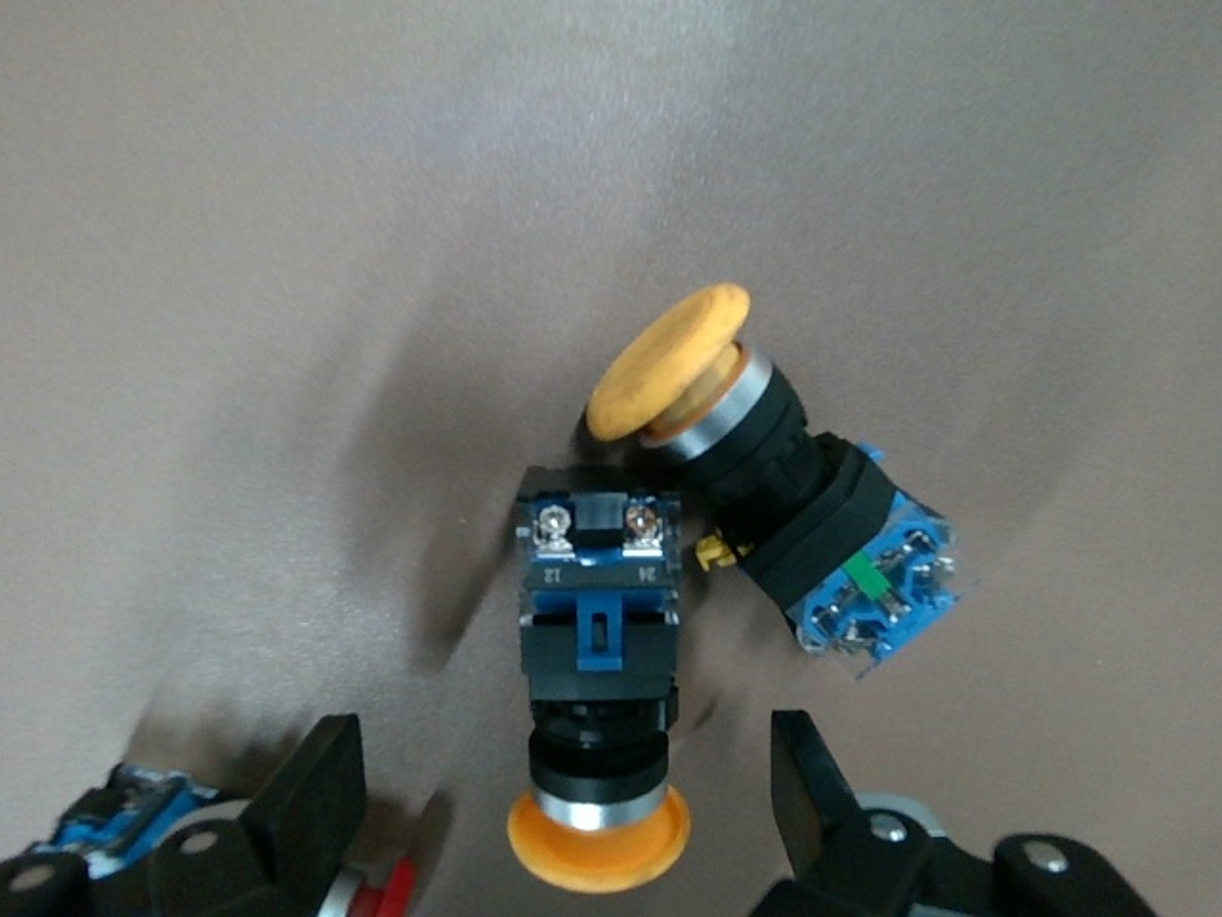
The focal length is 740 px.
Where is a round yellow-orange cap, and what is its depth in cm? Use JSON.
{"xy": [604, 860], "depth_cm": 14.7}
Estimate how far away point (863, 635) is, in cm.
14.9
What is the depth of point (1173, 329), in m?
0.163
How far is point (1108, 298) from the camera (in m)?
0.160
